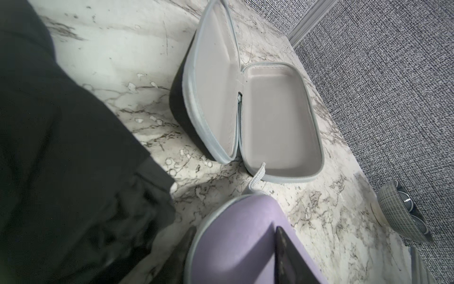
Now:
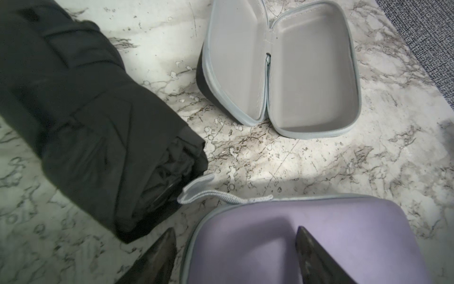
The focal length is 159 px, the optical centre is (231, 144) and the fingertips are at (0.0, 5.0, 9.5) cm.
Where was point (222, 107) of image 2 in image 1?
[196, 135]
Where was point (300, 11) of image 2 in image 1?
[267, 65]
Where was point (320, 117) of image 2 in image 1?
[287, 162]
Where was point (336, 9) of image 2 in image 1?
[296, 72]
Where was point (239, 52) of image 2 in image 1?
[215, 84]
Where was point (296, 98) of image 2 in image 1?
[265, 140]
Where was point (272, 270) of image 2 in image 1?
out of view
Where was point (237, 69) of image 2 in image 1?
[211, 99]
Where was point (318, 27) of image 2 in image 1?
[281, 82]
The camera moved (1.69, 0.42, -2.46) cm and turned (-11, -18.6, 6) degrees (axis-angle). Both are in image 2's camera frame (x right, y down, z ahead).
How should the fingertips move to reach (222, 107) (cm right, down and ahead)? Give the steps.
Same point in image 1: (196, 135)
Lens distortion: small
Without the rotation = (196, 135) rotated by (11, 18.6, -6) degrees = (246, 105)
Shift in x = 246 - 222 = 24 px
Pixels from centre = 246 - 231 = 15 px
Depth = (focal length * move right - pixels from centre * move ahead) / shift = (159 * 1.69 - 15 * (-2.46)) / 24 = (268.71 - (-36.9)) / 24 = 305.61 / 24 = 12.7 cm
Right of the camera ~ -0.8 cm
Down from the camera ~ -2.8 cm
Offset = (right, down, depth) - fingertips = (-0.8, -2.8, 12.7) - (0.0, 5.0, 9.5) = (-0.8, -7.8, 3.2) cm
Would the fingertips close on that exact spot? no
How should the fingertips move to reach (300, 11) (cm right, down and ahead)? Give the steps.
Same point in image 1: (267, 65)
Lens distortion: small
Without the rotation = (267, 65) rotated by (11, 18.6, -6) degrees = (325, -1)
Shift in x = 325 - 300 = 25 px
Pixels from centre = 325 - 231 = 94 px
Depth = (focal length * move right - pixels from centre * move ahead) / shift = (159 * 1.69 - 94 * (-2.46)) / 25 = (268.71 - (-231.24)) / 25 = 499.95 / 25 = 20.0 cm
Right of the camera ~ 8.6 cm
Down from the camera ~ -15.8 cm
Offset = (right, down, depth) - fingertips = (8.6, -15.8, 20.0) - (0.0, 5.0, 9.5) = (8.6, -20.8, 10.5) cm
Would the fingertips close on that exact spot? no
